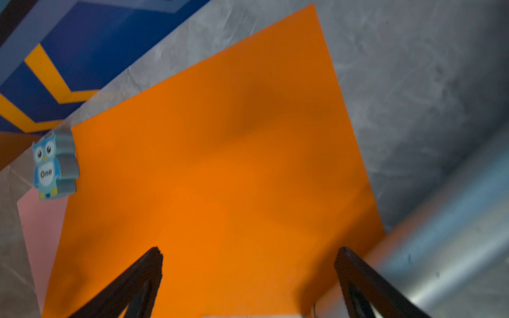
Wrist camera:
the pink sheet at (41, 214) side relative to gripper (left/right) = left
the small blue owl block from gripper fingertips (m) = 0.251
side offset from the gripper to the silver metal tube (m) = right 0.098
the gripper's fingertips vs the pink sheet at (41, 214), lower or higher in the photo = lower
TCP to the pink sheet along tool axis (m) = 0.118
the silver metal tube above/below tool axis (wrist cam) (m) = up 0.015
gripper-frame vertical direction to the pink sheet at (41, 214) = down
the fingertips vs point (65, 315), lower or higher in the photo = higher
